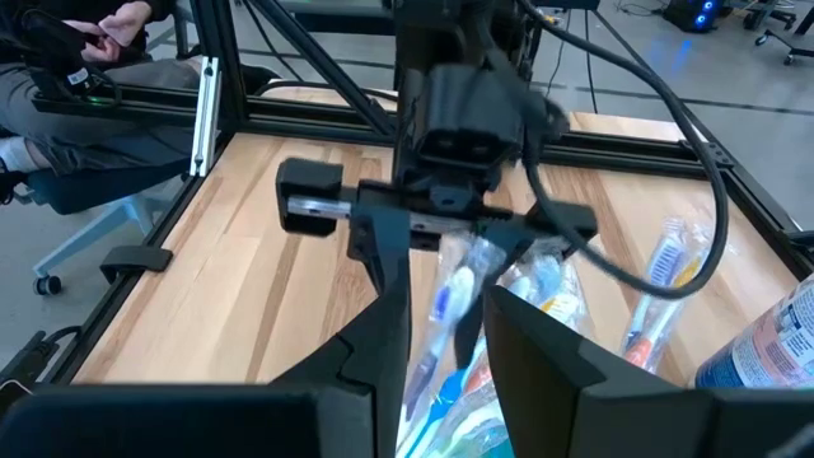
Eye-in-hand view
Along the approach axis only, how far from the fingertips to the wrapped toothbrush at <444, 317>?
7.8 centimeters ahead.

From the end effector's own viewpoint, up or down to point at the wrapped toothbrush at <444, 317>?
The gripper should go down.

